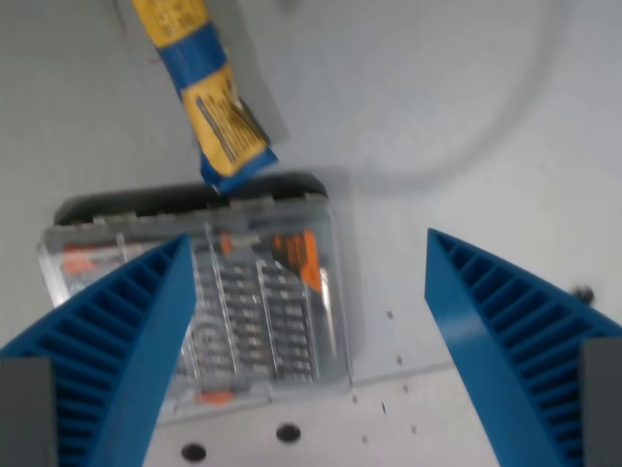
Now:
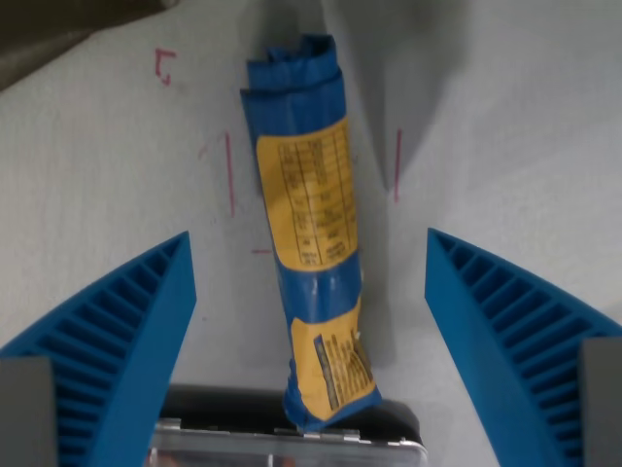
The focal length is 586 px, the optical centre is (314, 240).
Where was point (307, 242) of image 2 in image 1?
[161, 17]
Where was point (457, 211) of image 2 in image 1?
out of view
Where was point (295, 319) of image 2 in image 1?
[181, 91]
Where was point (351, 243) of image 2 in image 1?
[199, 15]
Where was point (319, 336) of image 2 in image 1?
[197, 96]
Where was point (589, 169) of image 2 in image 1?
out of view
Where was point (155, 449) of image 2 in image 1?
[121, 237]
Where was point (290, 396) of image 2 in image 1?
[203, 166]
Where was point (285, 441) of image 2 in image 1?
[216, 211]
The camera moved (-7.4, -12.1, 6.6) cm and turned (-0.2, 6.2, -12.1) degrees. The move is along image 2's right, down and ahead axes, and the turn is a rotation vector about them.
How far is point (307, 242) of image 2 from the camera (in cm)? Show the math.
In image 1: (161, 17)
Lens distortion: small
Corrected for the turn = (161, 17) rotated by (0.2, -6.2, 12.1) degrees = (144, -27)
Disparity in y = -27 - 242 = -269 px
Pixels from centre = -27 - 240 = -267 px
Depth = (focal length · move down - pixels from centre · move ahead) / disparity = (586 · (-12.1) - (-267) · 6.6) / (-269) = (-7090.6 - (-1762.2)) / (-269) = -5328.4 / (-269) = 19.8 cm
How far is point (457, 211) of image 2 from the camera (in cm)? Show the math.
In image 1: out of view, so can't triangulate
Depth by eye ≈ 23.5 cm
